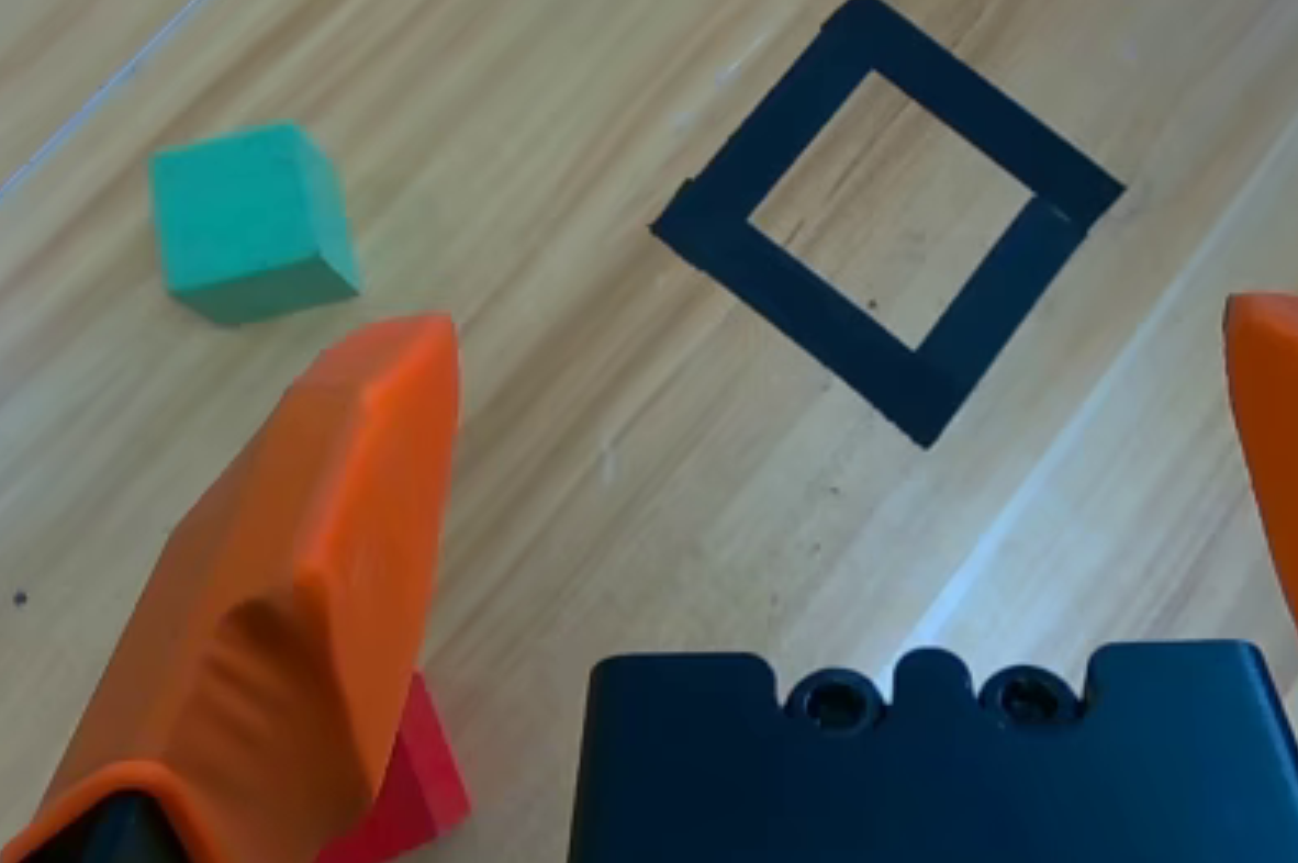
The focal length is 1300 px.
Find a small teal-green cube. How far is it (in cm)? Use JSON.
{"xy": [252, 222], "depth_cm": 33.7}
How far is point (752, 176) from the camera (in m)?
0.387
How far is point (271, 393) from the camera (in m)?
0.366
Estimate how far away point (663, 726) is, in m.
0.077
